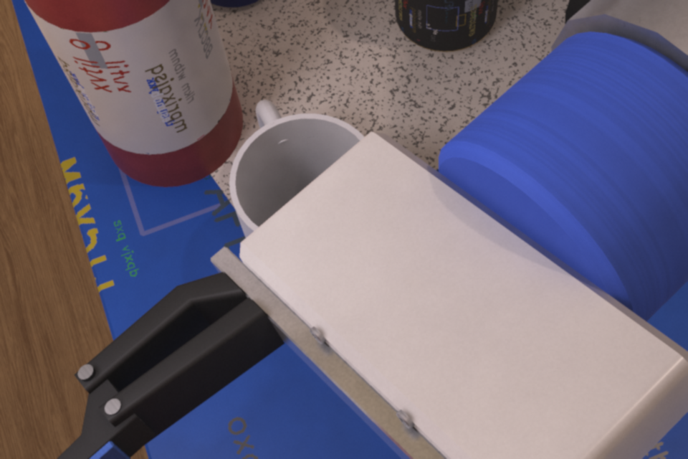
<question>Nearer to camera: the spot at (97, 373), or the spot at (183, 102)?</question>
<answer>The spot at (97, 373).</answer>
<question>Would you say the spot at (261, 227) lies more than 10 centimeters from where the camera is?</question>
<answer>Yes.</answer>
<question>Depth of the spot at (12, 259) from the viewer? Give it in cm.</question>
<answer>163.7 centimeters.</answer>
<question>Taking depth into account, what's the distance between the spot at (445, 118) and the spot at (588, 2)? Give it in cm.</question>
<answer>34.9 centimeters.</answer>
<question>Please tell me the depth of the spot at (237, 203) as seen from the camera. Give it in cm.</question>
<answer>49.3 centimeters.</answer>
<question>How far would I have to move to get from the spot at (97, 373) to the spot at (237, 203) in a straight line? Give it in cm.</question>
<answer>22.7 centimeters.</answer>
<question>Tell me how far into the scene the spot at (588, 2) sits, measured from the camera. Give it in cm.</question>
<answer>27.7 centimeters.</answer>
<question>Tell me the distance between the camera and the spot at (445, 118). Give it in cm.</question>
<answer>62.6 centimeters.</answer>
